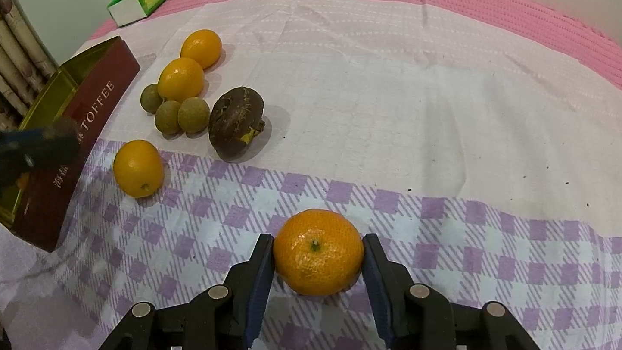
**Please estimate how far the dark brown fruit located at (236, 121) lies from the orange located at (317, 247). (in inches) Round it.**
3 in

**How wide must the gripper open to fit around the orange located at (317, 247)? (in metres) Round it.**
0.04 m

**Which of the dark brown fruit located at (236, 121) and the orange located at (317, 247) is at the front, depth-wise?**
the orange

